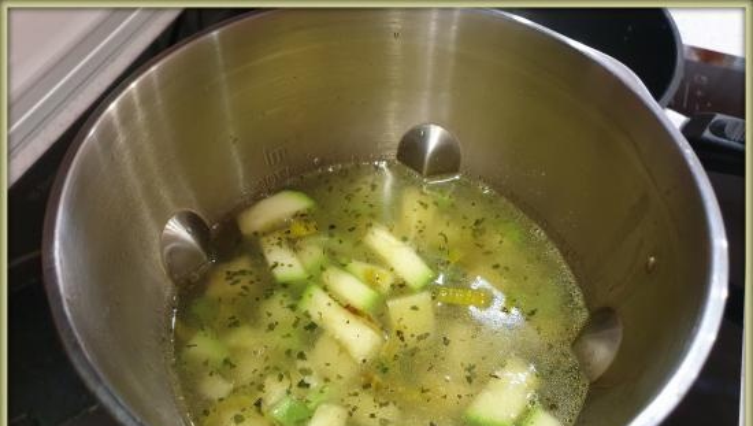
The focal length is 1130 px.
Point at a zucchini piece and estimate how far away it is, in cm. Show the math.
Position in the image: (341, 323)
Opposite edges: (304, 292), (375, 352)
Apparent span = sqrt((375 - 304)^2 + (352 - 292)^2) = 93 px
Actual span ≈ 3.6 cm
Distance from the camera = focal length * actual span / apparent span = 1130 * 3.6 / 93 = 43.7 cm
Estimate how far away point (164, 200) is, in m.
0.446
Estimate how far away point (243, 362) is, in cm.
42.9
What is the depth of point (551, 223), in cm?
47.9
